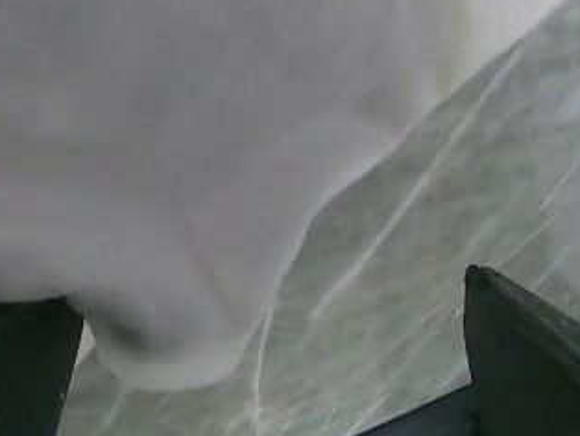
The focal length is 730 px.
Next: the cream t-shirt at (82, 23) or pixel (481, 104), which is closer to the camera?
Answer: cream t-shirt at (82, 23)
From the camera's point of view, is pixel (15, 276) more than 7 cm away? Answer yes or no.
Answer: yes
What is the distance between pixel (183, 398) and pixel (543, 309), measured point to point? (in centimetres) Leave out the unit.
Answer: 13.3
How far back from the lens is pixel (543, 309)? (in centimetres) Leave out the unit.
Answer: 11.4
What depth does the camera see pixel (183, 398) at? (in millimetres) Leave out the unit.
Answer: 219
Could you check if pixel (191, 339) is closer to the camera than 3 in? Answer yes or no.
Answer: no
